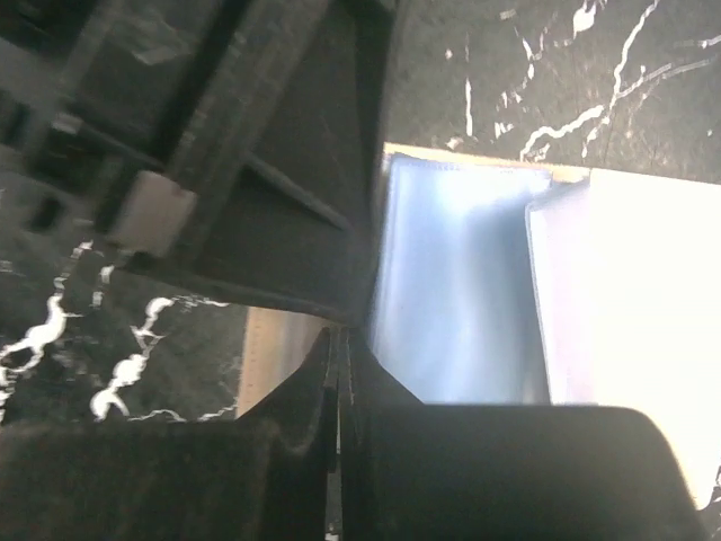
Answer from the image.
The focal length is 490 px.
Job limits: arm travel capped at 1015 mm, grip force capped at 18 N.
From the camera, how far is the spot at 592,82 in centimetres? 15.8 cm.
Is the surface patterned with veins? Yes, it is.
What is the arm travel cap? The arm travel is capped at 1015 mm.
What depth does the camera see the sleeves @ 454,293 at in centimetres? 15.1 cm.
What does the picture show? A black gripper is over a shiny bluish item and a bright white flat item on a marble-look surface, with a black object at the upper left.
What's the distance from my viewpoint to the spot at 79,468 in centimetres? 3.1 cm.
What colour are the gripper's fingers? Black.
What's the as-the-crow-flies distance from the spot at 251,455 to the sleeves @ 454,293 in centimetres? 12.4 cm.
